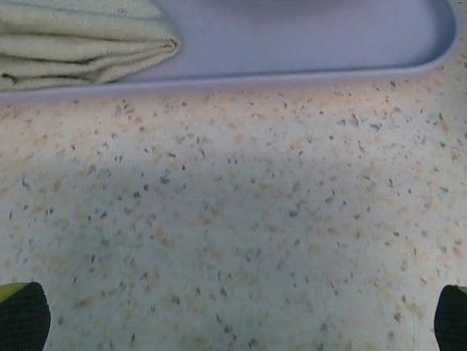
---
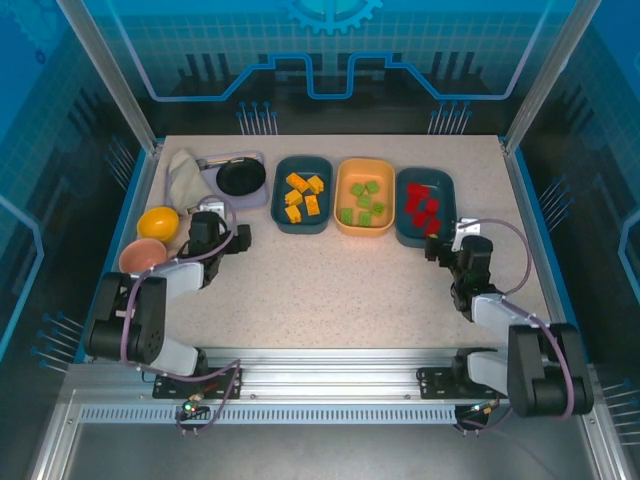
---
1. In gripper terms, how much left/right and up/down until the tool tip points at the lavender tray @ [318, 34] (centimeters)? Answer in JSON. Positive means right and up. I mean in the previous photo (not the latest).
{"right_cm": 3.7, "up_cm": 3.8}
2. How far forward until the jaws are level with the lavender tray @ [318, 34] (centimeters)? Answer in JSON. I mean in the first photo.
{"answer_cm": 13.3}
